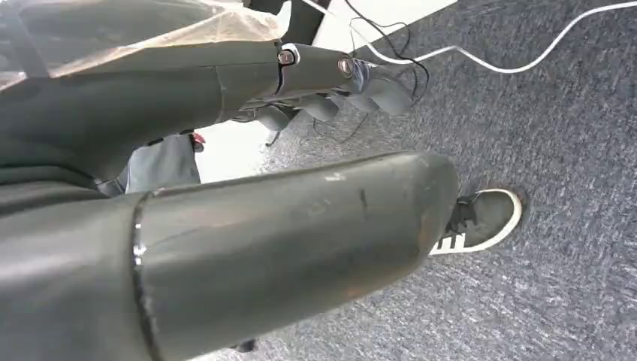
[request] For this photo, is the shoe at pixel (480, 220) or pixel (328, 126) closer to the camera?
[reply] The shoe at pixel (480, 220) is the nearer one.
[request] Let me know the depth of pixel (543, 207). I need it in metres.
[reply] Pixel (543, 207) sits about 0.508 metres away.
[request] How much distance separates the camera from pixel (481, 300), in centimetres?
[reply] Roughly 53.8 centimetres from the viewpoint.
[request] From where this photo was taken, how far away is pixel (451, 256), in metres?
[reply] It's roughly 0.599 metres from the lens.
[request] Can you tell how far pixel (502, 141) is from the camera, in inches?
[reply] Its depth is about 23.3 inches.
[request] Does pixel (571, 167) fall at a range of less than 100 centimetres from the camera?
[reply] Yes
